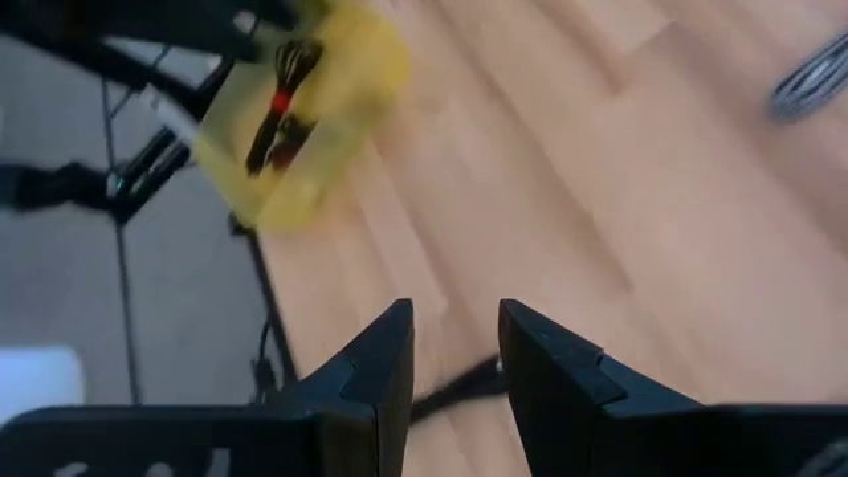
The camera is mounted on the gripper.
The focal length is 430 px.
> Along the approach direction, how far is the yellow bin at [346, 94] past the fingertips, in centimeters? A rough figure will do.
approx. 35 centimeters
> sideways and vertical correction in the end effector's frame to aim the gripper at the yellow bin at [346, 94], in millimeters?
84 millimeters to the left and 43 millimeters up
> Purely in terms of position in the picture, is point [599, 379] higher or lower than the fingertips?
lower
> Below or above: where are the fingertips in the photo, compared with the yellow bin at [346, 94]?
below
